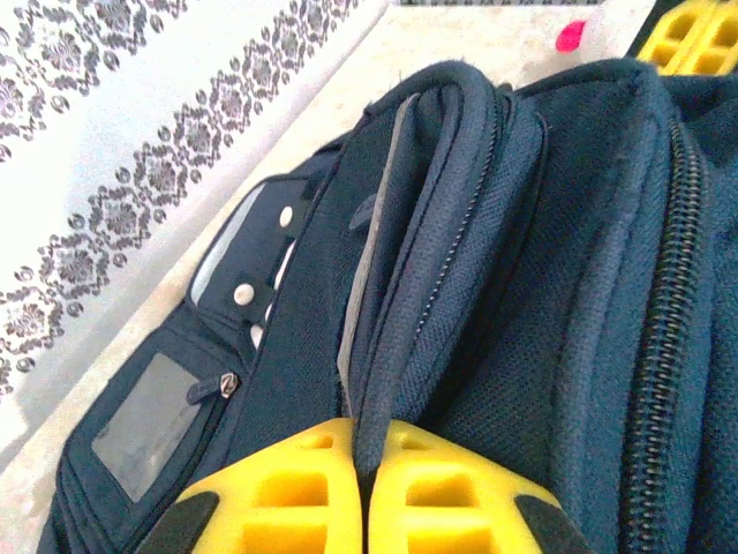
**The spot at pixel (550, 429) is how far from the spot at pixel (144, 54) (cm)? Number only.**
46.7

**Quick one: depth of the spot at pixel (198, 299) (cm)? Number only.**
35.9

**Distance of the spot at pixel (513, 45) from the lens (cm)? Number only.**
55.2

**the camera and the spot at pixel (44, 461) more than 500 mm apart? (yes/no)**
No

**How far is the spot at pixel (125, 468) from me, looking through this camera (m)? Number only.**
0.324

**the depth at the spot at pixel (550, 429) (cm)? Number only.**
7.4

